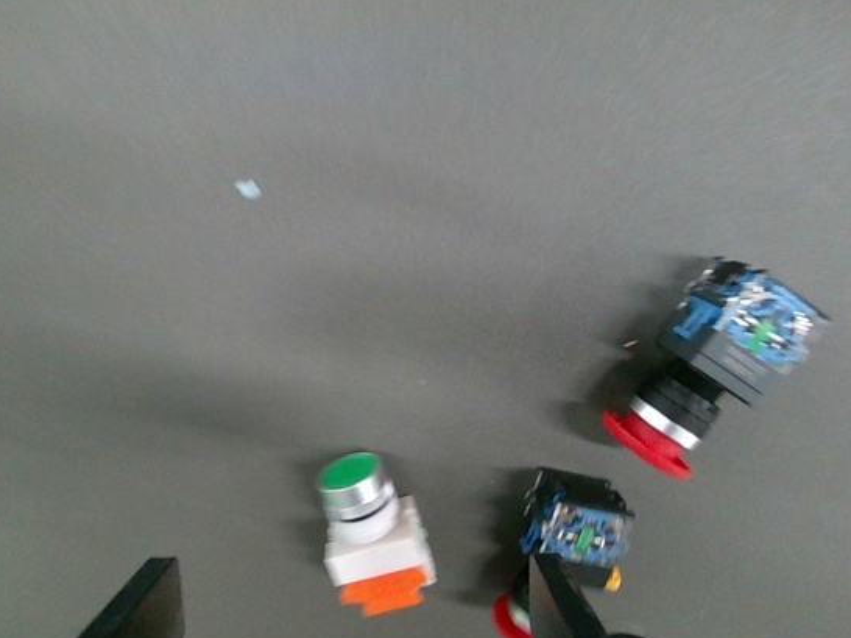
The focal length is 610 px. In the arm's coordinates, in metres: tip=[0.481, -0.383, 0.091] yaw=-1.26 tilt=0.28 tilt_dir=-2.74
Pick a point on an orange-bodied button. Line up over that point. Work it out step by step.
Orange-bodied button: pixel (377, 524)
Going straight down, the gripper lands at: (364, 433)
Gap right in the picture ~ 0.005 m
Gap up in the picture ~ -0.026 m
Picture right, in the arm's axes = (cos(yaw), sin(yaw)) = (cos(-1.26), sin(-1.26)) = (0.306, -0.952)
Picture up, in the arm's axes = (-sin(yaw), cos(yaw)) = (0.952, 0.306)
Move = gap right * picture right + gap up * picture up = 0.005 * (0.306, -0.952) + (-0.026) * (0.952, 0.306) = (-0.023, -0.013) m
Target = tip + move = (0.481, -0.383) + (-0.023, -0.013) = (0.458, -0.396) m
Distance to move = sqrt((-0.023)**2 + (-0.013)**2) = 0.026 m
Lined up before moving (within 0.02 m)? 0.026 >= 0.02, so no
